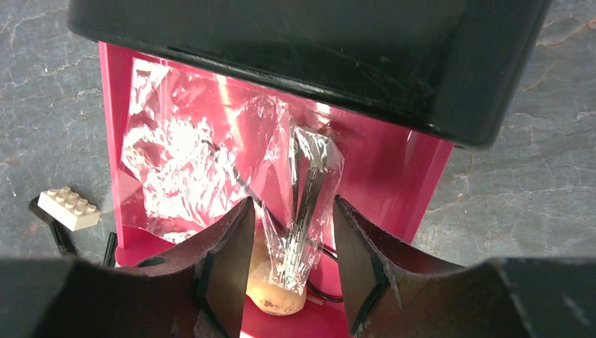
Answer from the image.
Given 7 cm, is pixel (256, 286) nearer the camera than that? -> no
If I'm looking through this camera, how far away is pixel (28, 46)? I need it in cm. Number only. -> 39
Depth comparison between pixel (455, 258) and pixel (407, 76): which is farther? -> pixel (455, 258)
